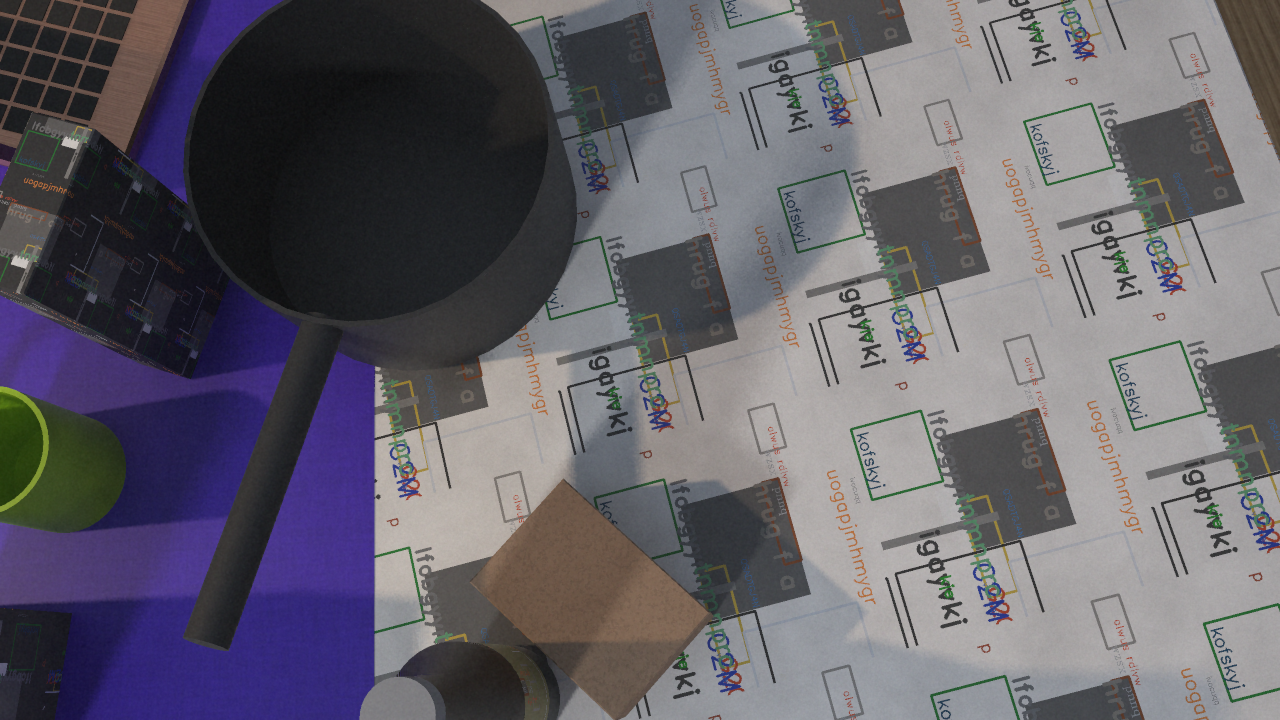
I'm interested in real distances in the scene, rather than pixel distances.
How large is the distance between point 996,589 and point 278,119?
0.500 meters

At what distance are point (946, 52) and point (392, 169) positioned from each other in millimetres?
348

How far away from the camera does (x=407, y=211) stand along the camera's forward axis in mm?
789

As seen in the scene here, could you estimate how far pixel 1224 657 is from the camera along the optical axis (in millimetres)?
696

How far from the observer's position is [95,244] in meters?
0.645

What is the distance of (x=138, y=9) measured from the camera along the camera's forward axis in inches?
32.61

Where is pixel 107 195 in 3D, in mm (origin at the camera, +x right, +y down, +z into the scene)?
(-266, -82, 643)

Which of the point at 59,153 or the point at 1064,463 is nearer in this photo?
the point at 59,153

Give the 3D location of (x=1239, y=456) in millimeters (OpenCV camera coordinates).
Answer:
(335, 54, 719)

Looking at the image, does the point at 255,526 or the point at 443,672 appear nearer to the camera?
the point at 443,672

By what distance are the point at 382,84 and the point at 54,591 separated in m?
0.363

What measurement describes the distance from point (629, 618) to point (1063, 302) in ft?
1.024

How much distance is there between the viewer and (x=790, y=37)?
0.799 m

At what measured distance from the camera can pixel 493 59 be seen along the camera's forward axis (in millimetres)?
759

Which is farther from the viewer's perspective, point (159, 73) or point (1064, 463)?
point (159, 73)

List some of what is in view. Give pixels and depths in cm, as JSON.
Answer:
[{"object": "box", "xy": [105, 248], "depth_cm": 65.4}]

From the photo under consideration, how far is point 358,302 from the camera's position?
779 mm

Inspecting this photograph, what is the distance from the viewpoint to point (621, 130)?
31.29 inches
